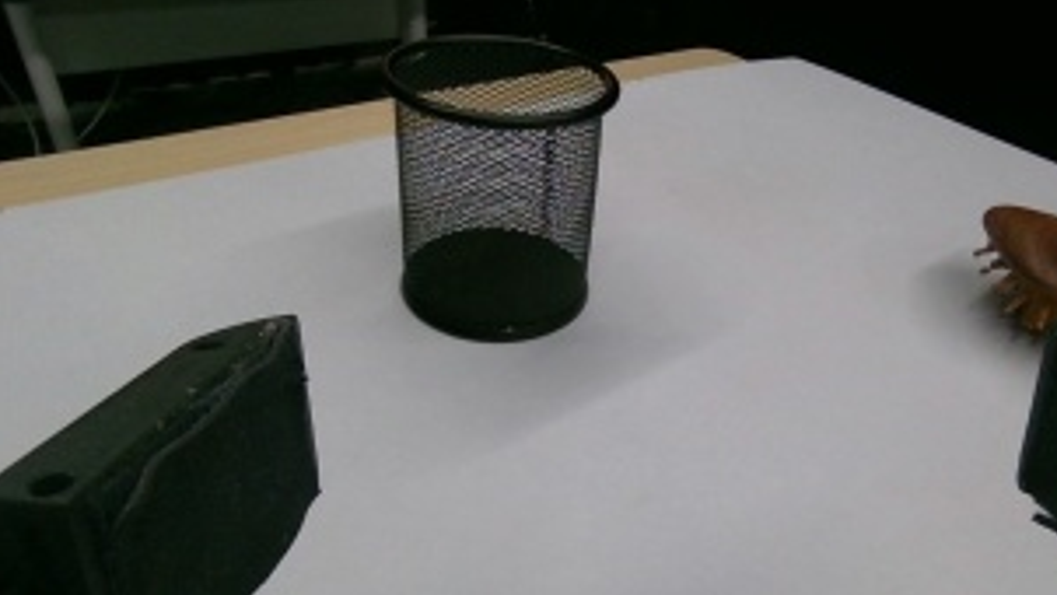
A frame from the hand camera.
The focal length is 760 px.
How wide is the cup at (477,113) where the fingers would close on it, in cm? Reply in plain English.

To fit around the cup at (477,113), the fingers should spread 7.4 cm.

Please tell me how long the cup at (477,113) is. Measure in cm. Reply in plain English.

Measured along its longest side, the cup at (477,113) is about 12.7 cm.

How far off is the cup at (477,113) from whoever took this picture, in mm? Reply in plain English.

Looking through the camera, the cup at (477,113) is about 253 mm away.

